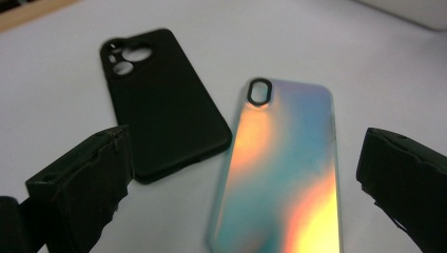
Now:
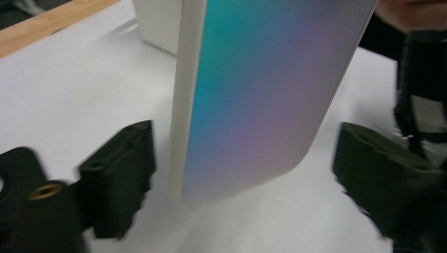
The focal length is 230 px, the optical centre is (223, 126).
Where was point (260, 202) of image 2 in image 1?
[398, 109]
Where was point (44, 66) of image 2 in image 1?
out of view
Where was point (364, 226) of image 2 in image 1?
out of view
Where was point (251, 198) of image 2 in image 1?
[386, 104]
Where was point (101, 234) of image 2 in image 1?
on the gripper
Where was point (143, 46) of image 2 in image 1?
out of view
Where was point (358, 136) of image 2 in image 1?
on the gripper
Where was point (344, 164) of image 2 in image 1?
on the gripper
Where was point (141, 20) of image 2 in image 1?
out of view
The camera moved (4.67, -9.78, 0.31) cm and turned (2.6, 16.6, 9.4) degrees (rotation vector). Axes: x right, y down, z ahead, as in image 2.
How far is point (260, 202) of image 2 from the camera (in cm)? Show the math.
Match in image 1: (398, 109)
Lens distortion: small
Corrected for the turn = (398, 109) rotated by (-2.6, -16.6, -9.4) degrees = (306, 102)
Parallax in y = 102 - 202 = -100 px
Pixels from centre = 102 - 126 = -24 px
Depth = (focal length * move down - pixels from centre * move ahead) / parallax = (230 * (-9.78) - (-24) * 0.31) / (-100) = (-2249.4 - (-7.44)) / (-100) = -2241.96 / (-100) = 22.4 cm
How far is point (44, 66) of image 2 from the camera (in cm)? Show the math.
Match in image 1: out of view, so can't triangulate
Depth ~ 30.0 cm
